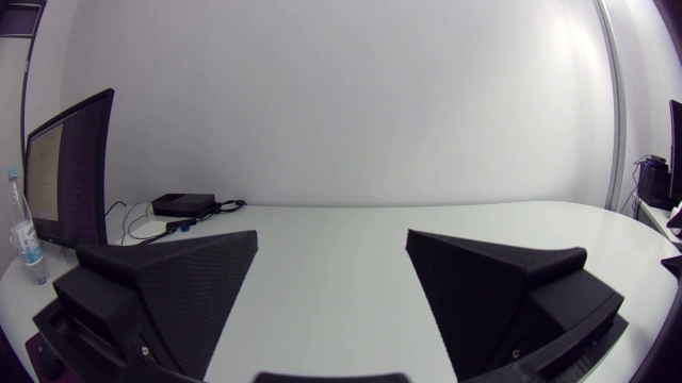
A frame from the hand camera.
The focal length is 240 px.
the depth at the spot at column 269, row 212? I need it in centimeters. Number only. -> 80.3
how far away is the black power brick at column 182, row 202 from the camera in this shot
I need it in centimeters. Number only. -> 72.8
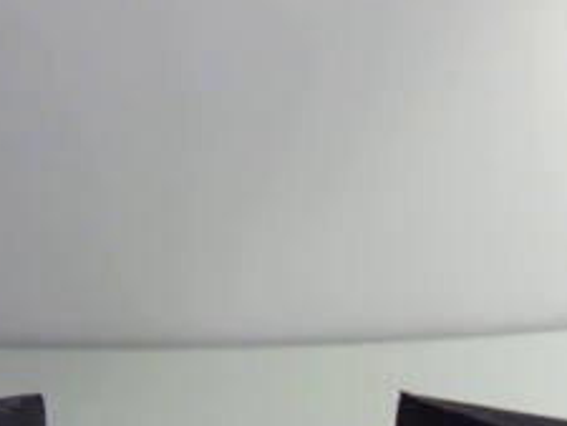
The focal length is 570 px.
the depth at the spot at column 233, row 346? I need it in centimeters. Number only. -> 82.3
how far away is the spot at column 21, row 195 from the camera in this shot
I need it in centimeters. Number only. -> 71.9
